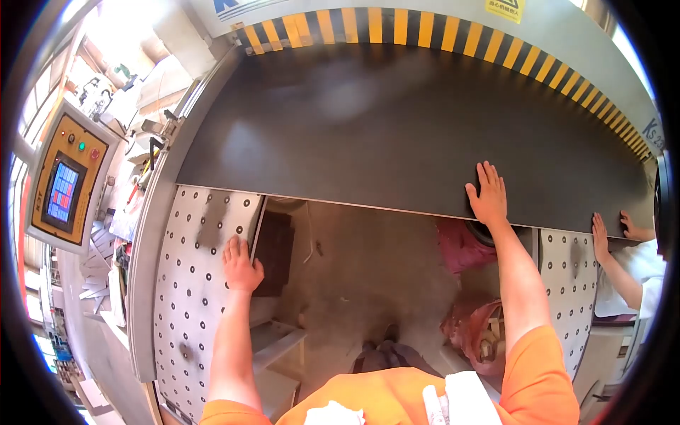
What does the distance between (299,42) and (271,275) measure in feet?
4.841

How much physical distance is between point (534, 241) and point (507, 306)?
1.194ft

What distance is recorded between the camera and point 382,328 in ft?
4.102

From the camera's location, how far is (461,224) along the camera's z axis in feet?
3.400

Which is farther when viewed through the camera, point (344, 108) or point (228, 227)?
point (344, 108)

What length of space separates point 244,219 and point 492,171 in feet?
2.224

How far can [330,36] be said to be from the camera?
72.9cm

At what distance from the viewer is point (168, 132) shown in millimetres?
561

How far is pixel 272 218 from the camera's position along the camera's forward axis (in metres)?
1.551

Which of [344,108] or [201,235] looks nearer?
[201,235]

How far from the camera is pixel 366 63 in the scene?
2.460 ft

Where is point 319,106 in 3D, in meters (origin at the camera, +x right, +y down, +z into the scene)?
(-0.077, -0.349, 0.702)

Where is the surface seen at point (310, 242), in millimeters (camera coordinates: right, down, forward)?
(-208, 251, 1475)

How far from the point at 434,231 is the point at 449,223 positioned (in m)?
0.146

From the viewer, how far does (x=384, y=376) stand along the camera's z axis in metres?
0.306

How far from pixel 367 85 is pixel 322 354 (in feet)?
5.215

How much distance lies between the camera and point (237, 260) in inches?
18.82

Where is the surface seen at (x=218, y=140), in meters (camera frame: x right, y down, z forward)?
(-0.438, -0.235, 0.662)

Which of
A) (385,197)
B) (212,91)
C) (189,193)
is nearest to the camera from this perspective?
(385,197)

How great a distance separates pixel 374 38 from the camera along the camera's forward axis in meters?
0.705

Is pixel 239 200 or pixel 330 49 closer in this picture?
pixel 239 200

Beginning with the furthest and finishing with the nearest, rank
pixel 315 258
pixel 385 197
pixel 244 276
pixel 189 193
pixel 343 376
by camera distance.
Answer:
pixel 315 258 → pixel 189 193 → pixel 385 197 → pixel 244 276 → pixel 343 376

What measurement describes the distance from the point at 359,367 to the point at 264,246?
114.1cm
